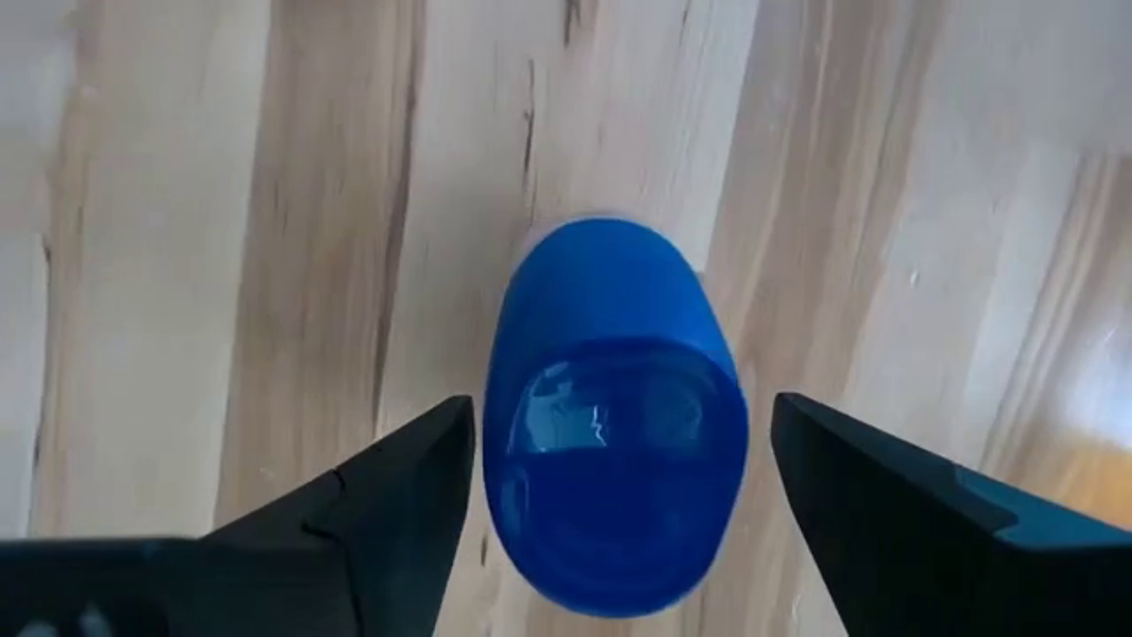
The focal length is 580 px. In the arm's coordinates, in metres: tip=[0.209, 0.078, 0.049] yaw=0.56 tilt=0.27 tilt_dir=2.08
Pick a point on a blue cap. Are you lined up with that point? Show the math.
Blue cap: at (616, 434)
Spot straight below the gripper: (634, 418)
Error right in the picture ≈ -0.005 m
Error up in the picture ≈ 0.003 m
Picture right, in the arm's axes = (cos(yaw), sin(yaw)) = (cos(0.56), sin(0.56)) = (0.847, 0.531)
Picture up, in the arm's axes = (-sin(yaw), cos(yaw)) = (-0.531, 0.847)
Move = error right × picture right + error up × picture up = -0.005 × (0.847, 0.531) + 0.003 × (-0.531, 0.847) = (-0.006, 0.000) m
New position = tip + move = (0.209, 0.078) + (-0.006, 0.000) = (0.203, 0.078) m
Distance to move = √((-0.006)² + 0.000²) = 0.006 m
Lined up (within 0.02 m)? 0.006 < 0.02, so yes
